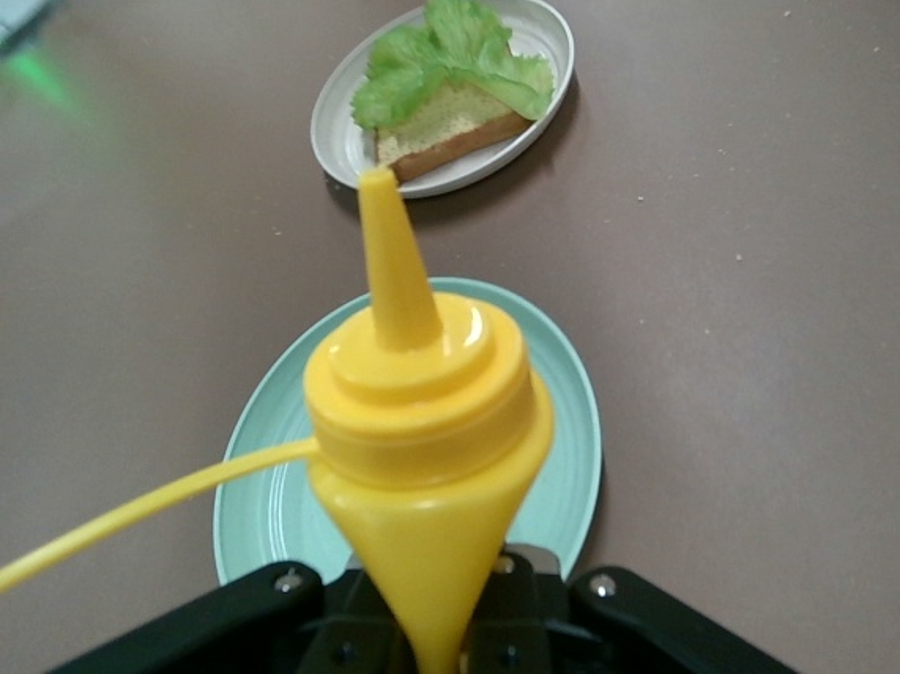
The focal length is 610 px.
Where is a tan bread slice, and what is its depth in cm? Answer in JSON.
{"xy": [461, 122], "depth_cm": 40.7}
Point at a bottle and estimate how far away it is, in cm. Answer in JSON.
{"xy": [429, 399], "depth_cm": 9.7}
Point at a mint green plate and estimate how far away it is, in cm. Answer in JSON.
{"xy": [268, 512], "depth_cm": 31.0}
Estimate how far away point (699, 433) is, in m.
0.277
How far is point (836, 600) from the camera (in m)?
0.230
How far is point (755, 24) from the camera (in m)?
0.403
